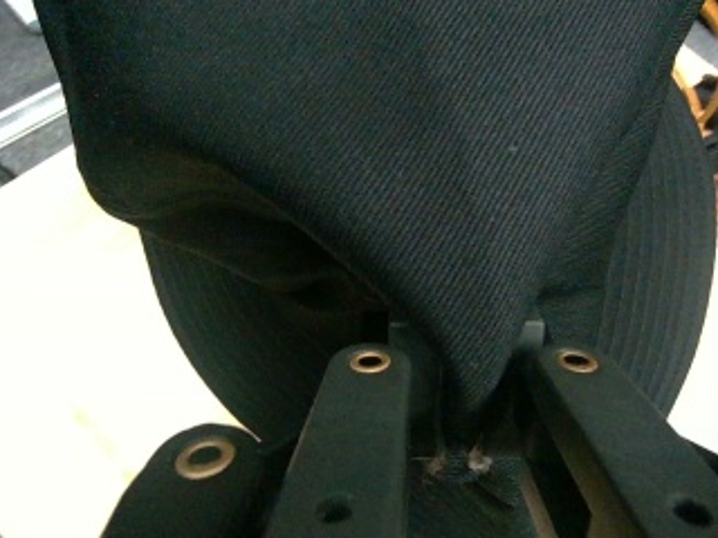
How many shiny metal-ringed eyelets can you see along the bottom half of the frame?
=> three eyelets
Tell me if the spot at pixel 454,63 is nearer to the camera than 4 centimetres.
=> No.
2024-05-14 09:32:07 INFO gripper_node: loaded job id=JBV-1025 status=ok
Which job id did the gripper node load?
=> Job id JBV-1025
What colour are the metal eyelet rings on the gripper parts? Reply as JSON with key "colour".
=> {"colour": "brass"}
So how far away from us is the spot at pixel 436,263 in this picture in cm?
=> 7.5 centimetres.
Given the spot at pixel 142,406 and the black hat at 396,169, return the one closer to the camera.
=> The black hat at 396,169.
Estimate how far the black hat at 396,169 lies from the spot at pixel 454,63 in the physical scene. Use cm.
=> 1.9 centimetres.
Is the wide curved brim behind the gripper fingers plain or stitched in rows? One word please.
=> Stitched
